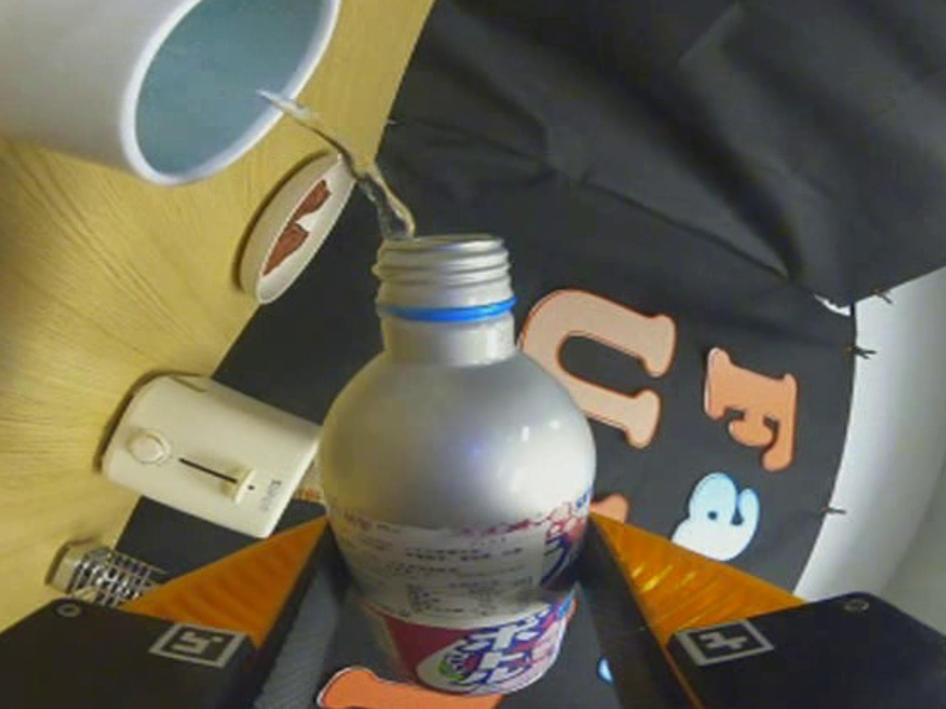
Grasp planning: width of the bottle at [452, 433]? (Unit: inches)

About 2.3 inches

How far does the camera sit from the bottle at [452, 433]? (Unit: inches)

About 4.1 inches

